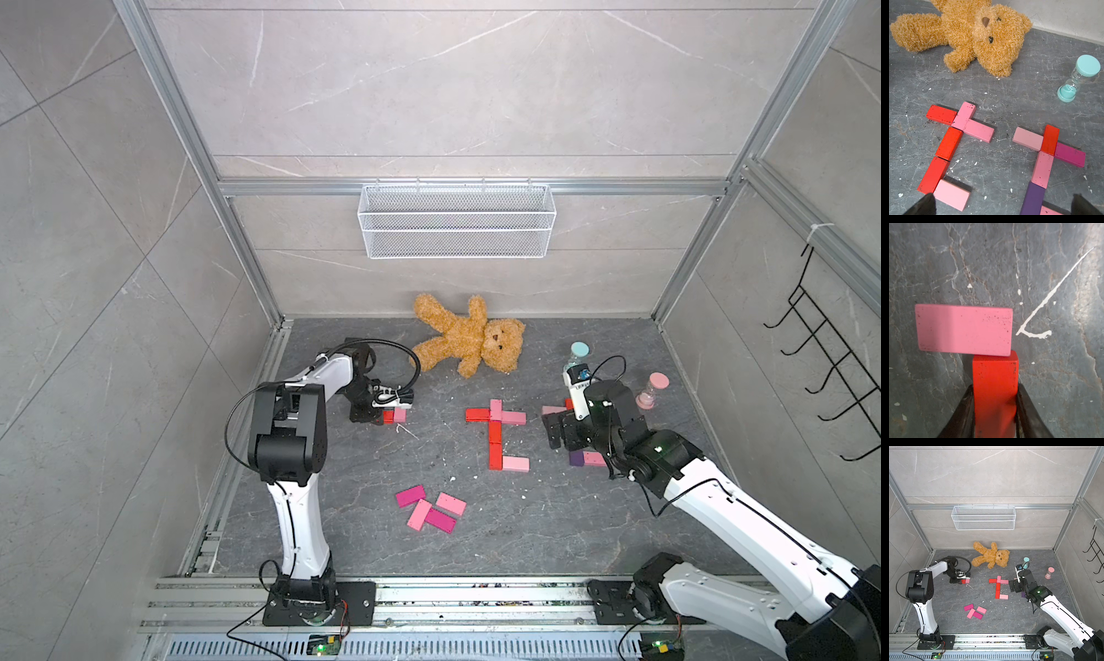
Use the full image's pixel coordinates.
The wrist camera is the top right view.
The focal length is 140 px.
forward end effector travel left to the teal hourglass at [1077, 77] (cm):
22
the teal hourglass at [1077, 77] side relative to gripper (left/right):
right
